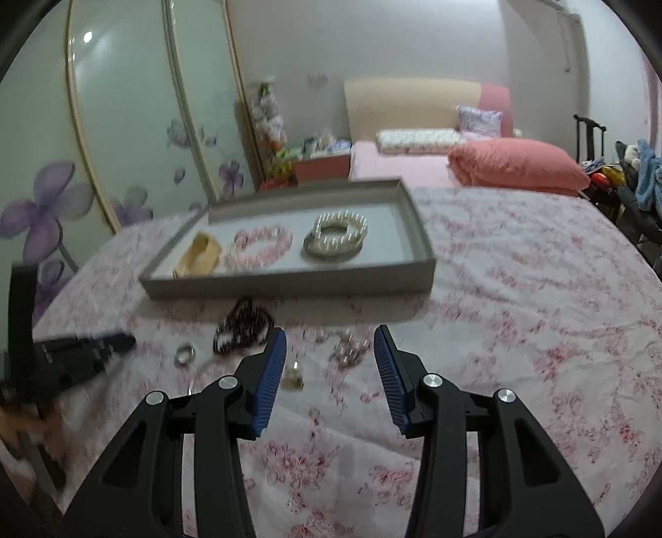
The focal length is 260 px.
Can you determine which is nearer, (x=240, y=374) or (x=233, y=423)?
(x=233, y=423)

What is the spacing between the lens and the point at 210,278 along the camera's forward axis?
0.736 ft

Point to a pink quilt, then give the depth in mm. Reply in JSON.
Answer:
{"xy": [517, 166], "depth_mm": 825}

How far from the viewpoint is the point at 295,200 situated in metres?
0.38

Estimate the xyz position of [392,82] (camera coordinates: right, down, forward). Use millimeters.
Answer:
(492, -1495, 1614)

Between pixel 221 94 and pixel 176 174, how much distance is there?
86.4cm

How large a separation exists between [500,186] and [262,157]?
1.99 metres

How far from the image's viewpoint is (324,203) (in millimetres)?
374

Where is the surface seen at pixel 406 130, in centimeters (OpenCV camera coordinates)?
(61.6, -112.0, 178.9)

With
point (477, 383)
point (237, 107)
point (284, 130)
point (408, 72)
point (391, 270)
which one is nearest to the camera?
point (477, 383)

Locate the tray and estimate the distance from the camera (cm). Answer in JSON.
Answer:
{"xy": [290, 286], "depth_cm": 22.0}

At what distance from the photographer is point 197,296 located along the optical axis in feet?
0.81

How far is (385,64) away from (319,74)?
1.826 feet

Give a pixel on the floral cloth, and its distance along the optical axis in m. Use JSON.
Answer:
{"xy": [517, 311], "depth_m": 0.173}

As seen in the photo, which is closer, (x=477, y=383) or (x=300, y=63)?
(x=477, y=383)

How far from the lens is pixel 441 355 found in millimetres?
162

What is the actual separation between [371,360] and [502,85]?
257.2 centimetres

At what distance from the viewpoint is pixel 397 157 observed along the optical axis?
1.56 metres

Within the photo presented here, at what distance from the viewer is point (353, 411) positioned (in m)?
0.14

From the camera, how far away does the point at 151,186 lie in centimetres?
102.9
